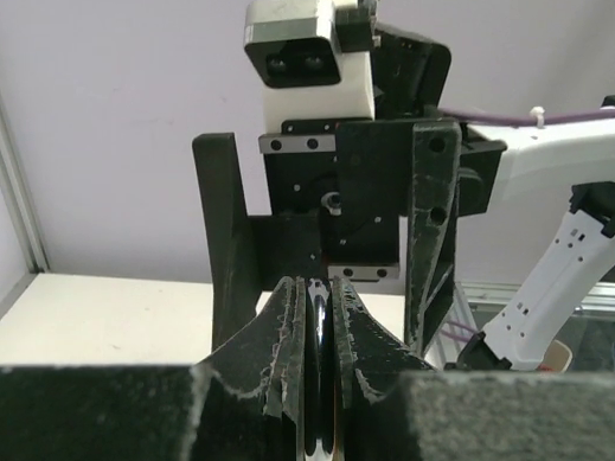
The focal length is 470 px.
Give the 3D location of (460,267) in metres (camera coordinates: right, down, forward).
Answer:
(0.295, 0.071, 0.889)

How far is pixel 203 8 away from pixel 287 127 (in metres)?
0.492

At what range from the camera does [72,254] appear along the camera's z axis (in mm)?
891

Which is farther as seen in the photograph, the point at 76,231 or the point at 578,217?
the point at 76,231

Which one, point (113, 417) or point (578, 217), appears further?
point (578, 217)

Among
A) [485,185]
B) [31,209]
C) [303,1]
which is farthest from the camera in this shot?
[31,209]

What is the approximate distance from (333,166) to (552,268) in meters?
0.368

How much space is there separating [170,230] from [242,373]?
81.7 cm

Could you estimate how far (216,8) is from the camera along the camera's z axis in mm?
649

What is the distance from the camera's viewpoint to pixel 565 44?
650mm

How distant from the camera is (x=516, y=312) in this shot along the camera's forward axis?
1.757 ft

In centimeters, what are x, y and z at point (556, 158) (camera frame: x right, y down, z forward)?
(20.2, -5.9, 36.9)

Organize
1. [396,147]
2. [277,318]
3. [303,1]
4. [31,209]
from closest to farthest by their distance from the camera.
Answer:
[277,318] < [303,1] < [396,147] < [31,209]

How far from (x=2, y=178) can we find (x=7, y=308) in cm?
21.8

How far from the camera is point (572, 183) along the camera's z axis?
0.395m

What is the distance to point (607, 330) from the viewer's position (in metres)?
0.859

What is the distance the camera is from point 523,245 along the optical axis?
2.805ft

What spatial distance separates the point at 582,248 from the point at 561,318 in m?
0.089

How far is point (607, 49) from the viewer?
65.0 centimetres

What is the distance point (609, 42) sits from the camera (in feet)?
2.115

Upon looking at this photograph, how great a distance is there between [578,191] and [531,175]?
159 mm

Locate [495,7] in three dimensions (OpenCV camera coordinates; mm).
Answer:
(260, -308, 629)

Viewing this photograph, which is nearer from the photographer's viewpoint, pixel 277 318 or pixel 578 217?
pixel 277 318
